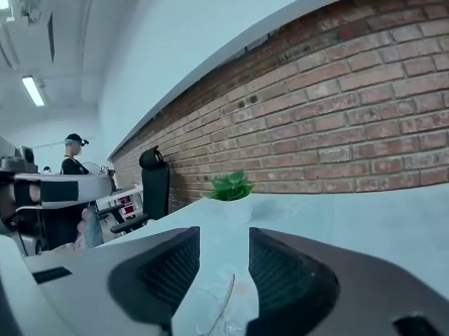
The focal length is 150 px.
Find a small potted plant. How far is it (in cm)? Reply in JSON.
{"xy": [232, 188], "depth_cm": 47.2}
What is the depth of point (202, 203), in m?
0.767
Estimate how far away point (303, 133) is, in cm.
54.6
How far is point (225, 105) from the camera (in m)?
0.768
